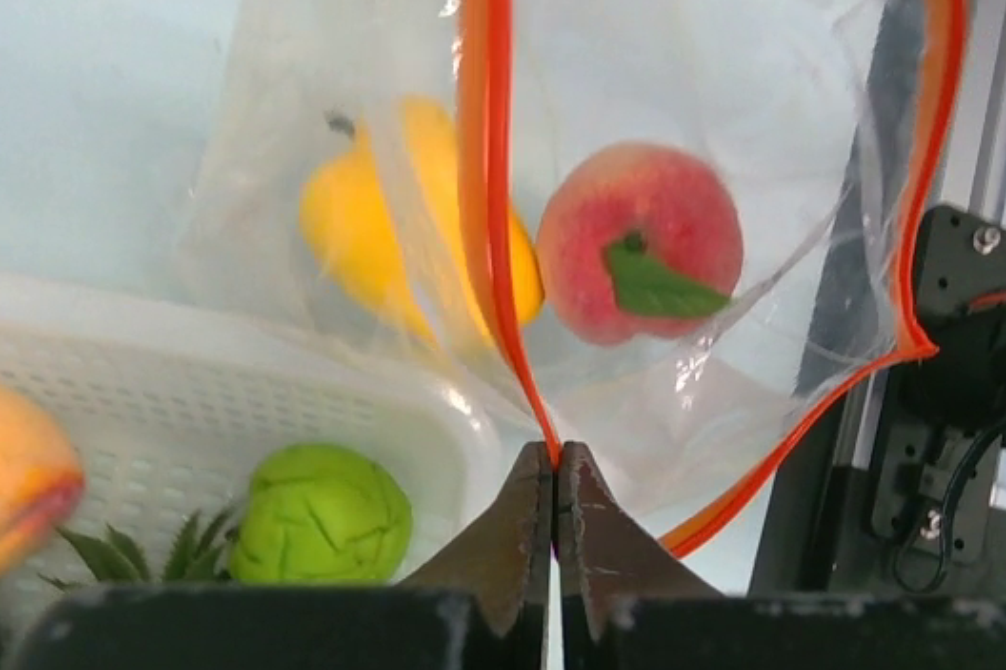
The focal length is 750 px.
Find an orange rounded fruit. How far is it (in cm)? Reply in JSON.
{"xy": [2, 482], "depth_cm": 25.1}
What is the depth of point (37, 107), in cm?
34.2
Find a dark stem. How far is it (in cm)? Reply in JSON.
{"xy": [342, 124], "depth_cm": 37.1}
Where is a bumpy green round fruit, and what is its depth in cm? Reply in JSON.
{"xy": [330, 514], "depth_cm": 27.5}
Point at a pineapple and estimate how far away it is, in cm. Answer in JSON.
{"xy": [138, 551], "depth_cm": 28.8}
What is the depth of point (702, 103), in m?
0.428
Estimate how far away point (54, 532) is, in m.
0.281
